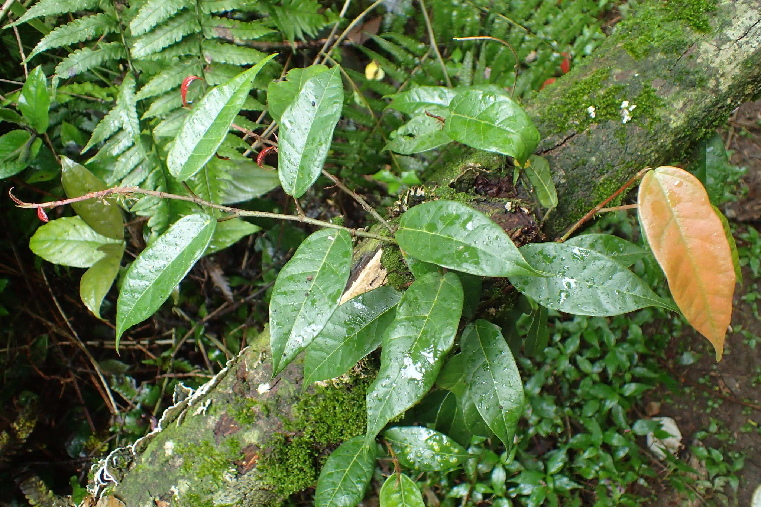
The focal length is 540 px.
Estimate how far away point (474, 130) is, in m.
0.42
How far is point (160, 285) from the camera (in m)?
0.40
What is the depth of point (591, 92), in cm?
52.9
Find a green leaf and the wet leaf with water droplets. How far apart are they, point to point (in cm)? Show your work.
Green leaf: pixel (415, 347), depth ≈ 38.1 cm
Wet leaf with water droplets: pixel (689, 249), depth ≈ 37.4 cm
Difference in the image plane ≈ 20.4 cm
Depth difference = 38.1 − 37.4 = 0.7 cm
Distance = √(difference in the image plane² + depth difference²) = √(20.4² + 0.7²) = 20.4 cm
